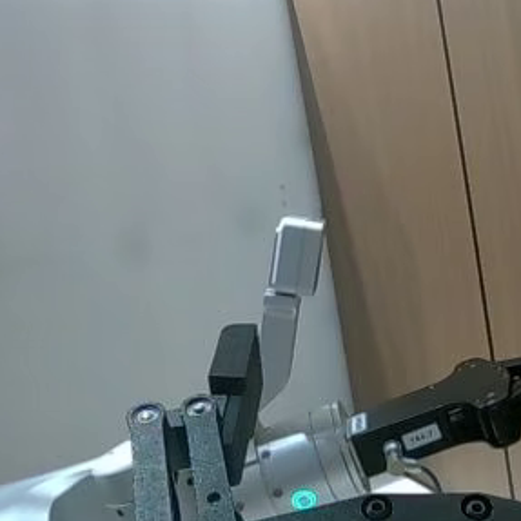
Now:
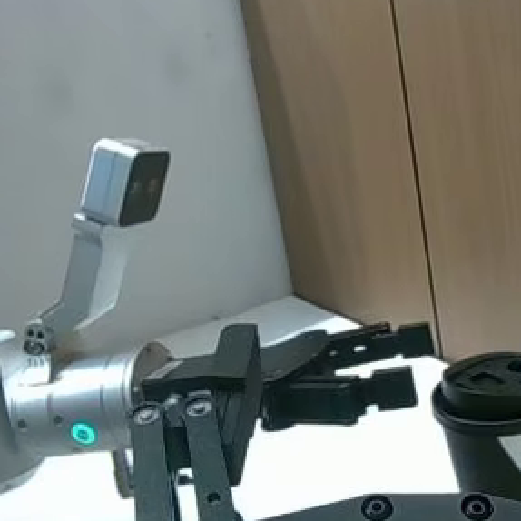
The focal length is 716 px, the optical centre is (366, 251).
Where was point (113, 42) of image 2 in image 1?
[191, 196]
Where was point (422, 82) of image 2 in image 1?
[495, 246]
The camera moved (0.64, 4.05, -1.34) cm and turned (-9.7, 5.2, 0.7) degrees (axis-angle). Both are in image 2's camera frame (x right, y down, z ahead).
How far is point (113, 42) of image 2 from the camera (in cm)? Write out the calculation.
Same point in image 1: (191, 196)
Lens distortion: small
Without the rotation = (191, 196) rotated by (9.7, -5.2, -0.7) degrees = (113, 71)
Shift in y = 71 - 42 = 29 px
Pixels from centre = 71 - 251 = -180 px
Depth = (focal length * move down - pixels from centre * move ahead) / shift = (716 * 4.05 - (-180) * (-1.34)) / 29 = (2899.8 - 241.2) / 29 = 2658.6 / 29 = 91.7 cm
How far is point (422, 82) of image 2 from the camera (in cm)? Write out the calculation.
Same point in image 1: (495, 246)
Lens distortion: small
Without the rotation = (495, 246) rotated by (9.7, -5.2, -0.7) degrees = (429, 123)
Shift in y = 123 - 82 = 41 px
Pixels from centre = 123 - 251 = -128 px
Depth = (focal length * move down - pixels from centre * move ahead) / shift = (716 * 4.05 - (-128) * (-1.34)) / 41 = (2899.8 - 171.52) / 41 = 2728.28 / 41 = 66.5 cm
